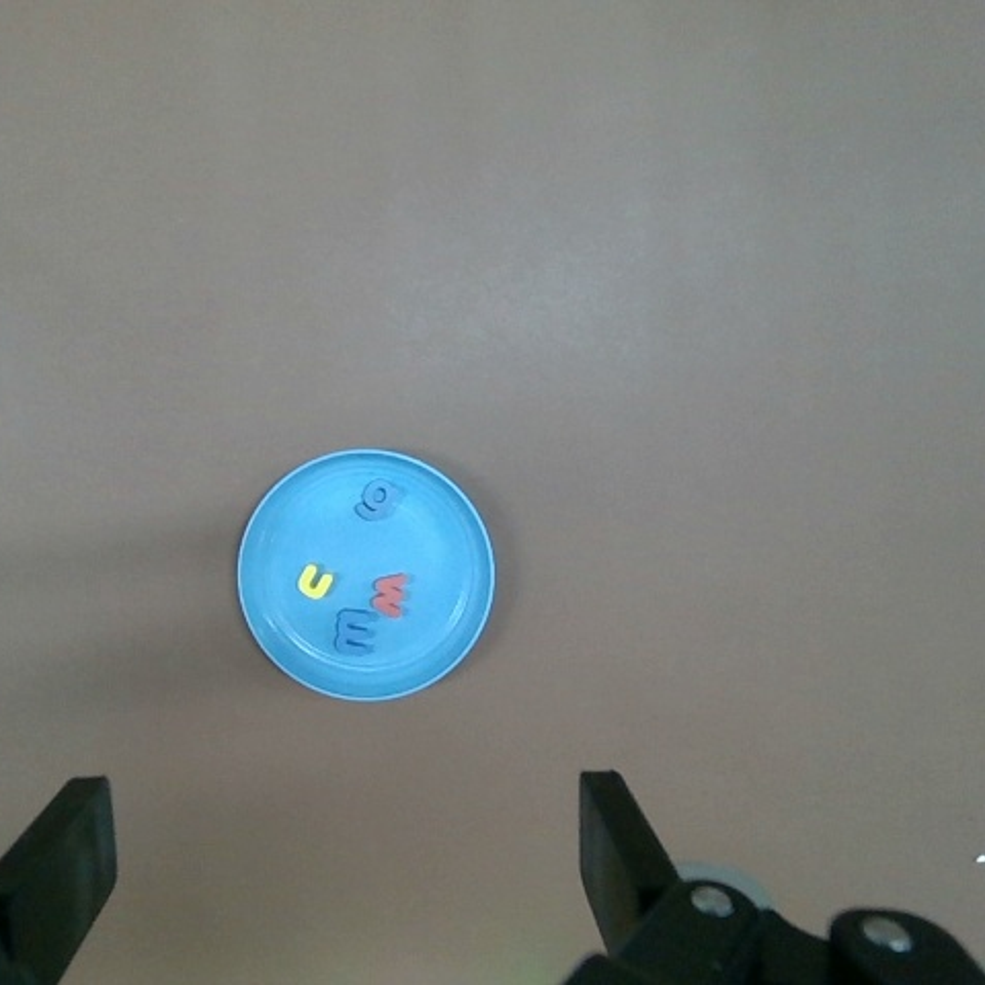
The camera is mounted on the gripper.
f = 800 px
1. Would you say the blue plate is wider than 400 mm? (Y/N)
N
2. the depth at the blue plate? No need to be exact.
It's 631 mm away.
